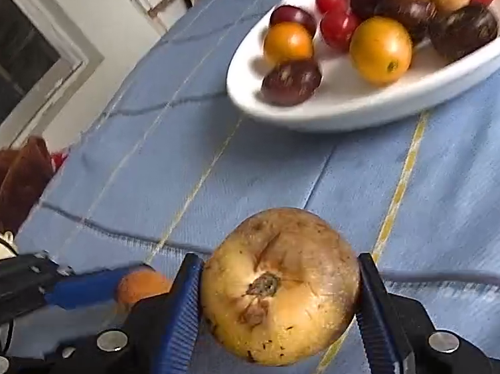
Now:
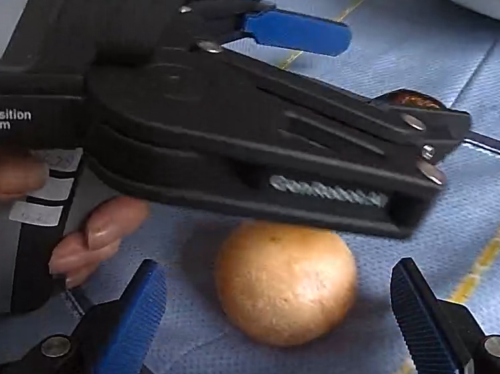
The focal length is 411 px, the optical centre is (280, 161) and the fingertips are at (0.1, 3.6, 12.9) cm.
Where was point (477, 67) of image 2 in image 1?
[313, 189]
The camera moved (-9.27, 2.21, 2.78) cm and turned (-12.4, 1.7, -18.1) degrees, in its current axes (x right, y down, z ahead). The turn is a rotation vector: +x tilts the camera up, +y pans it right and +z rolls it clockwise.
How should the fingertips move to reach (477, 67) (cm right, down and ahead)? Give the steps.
In image 1: (313, 189)
Lens distortion: too large to triangulate
Depth by eye ≈ 20.0 cm
Right of the camera ≈ 10.7 cm
Down from the camera ≈ -5.1 cm
From the fingertips = (right, down, depth) - fingertips = (10.7, -5.1, 20.0) - (0.1, 3.6, 12.9) = (10.6, -8.7, 7.1) cm
Would closing now pinch that exact spot? no
